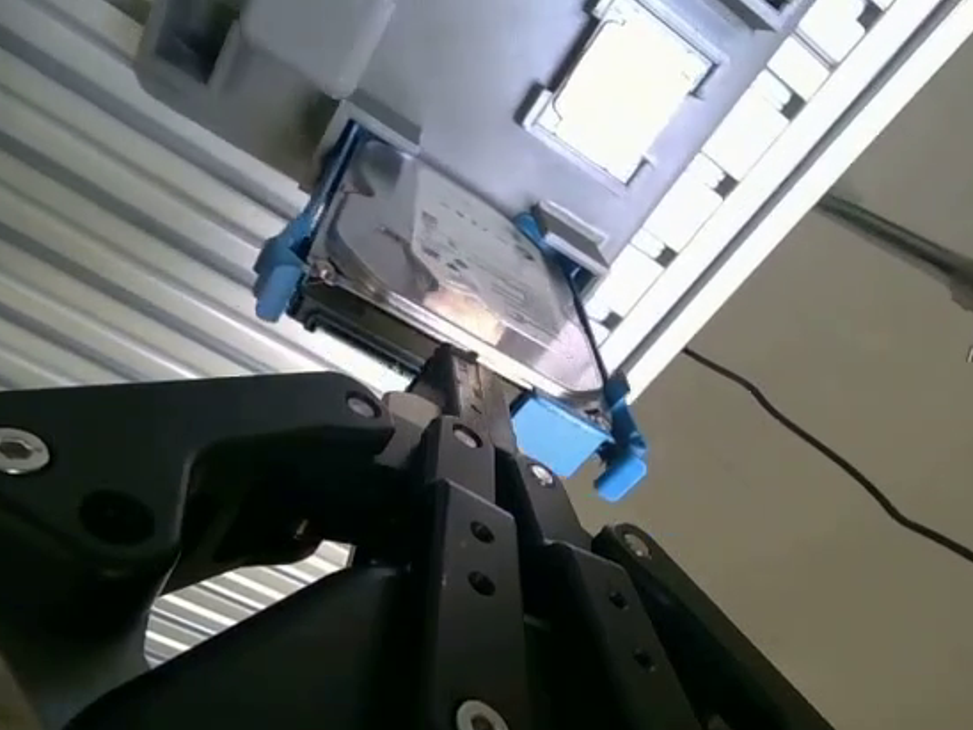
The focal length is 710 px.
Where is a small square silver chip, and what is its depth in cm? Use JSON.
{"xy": [625, 82], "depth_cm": 27.5}
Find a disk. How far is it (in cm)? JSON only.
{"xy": [439, 261], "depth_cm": 21.3}
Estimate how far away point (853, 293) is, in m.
1.190
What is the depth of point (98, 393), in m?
0.085
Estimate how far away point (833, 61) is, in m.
0.288
